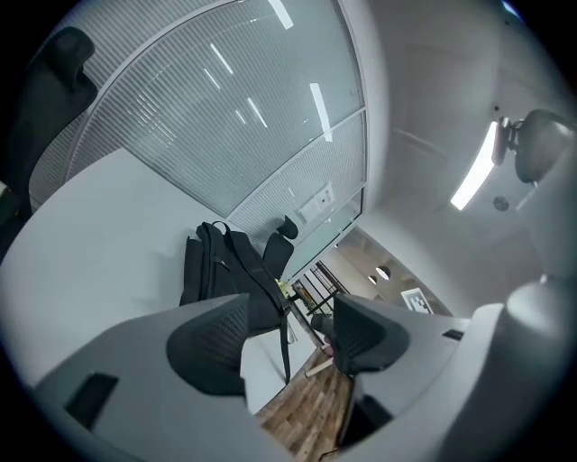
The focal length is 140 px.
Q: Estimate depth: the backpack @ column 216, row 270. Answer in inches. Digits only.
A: 11.6
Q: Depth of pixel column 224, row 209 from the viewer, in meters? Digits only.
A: 0.928
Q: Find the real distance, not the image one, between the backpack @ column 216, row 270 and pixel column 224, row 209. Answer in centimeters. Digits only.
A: 74.4
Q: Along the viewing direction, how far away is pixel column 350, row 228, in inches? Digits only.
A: 100.6
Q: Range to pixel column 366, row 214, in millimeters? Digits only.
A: 2534
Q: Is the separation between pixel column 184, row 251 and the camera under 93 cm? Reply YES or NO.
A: YES.
